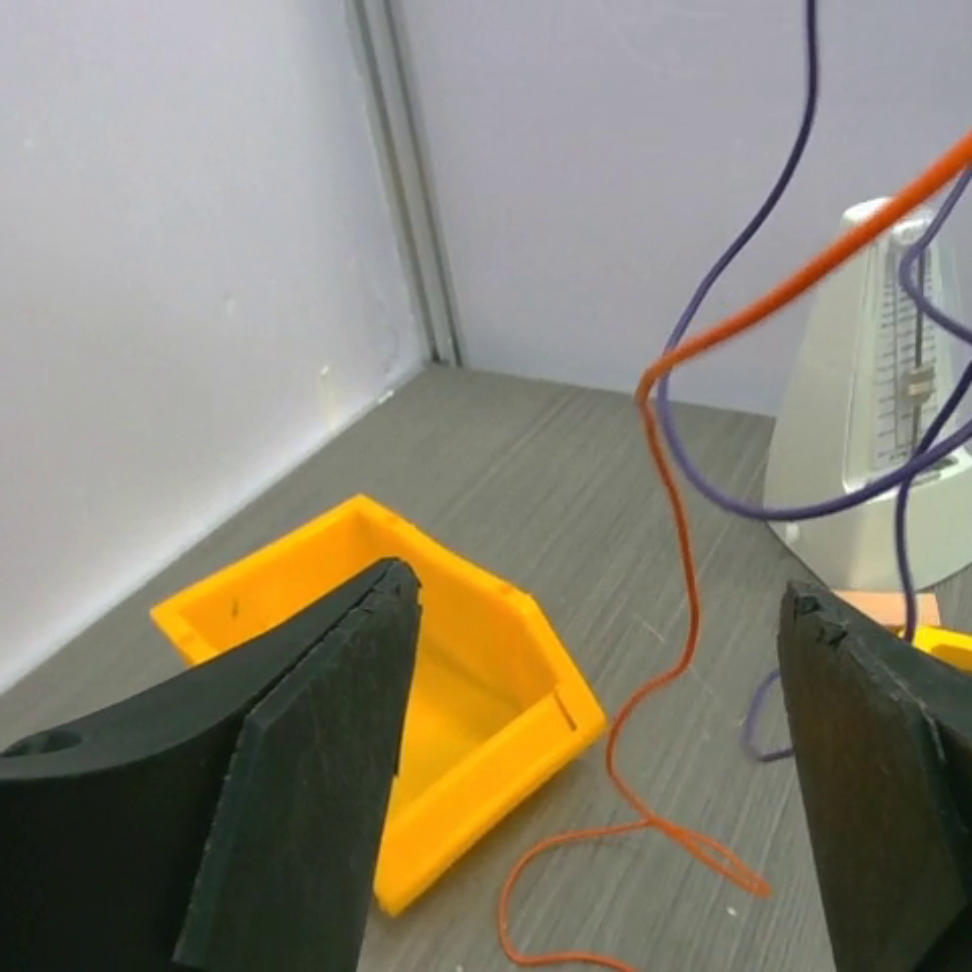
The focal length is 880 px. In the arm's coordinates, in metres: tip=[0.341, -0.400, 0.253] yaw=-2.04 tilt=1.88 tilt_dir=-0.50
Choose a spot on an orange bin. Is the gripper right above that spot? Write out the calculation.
Orange bin: at (480, 764)
Going straight down, the gripper lands: below the image
Offset right in the image ≈ -0.073 m
Offset up in the image ≈ 0.129 m
Image right, in the arm's axes = (cos(yaw), sin(yaw)) = (cos(-2.04), sin(-2.04)) = (-0.452, -0.892)
Image up, in the arm's axes = (-sin(yaw), cos(yaw)) = (0.892, -0.452)
Move = offset right × image right + offset up × image up = -0.073 × (-0.452, -0.892) + 0.129 × (0.892, -0.452) = (0.148, 0.007) m
Target = tip + move = (0.341, -0.400) + (0.148, 0.007) = (0.489, -0.393) m
Distance to move = √(0.148² + 0.007²) = 0.148 m
Lined up (within 0.02 m)? 0.148 ≥ 0.02, so no
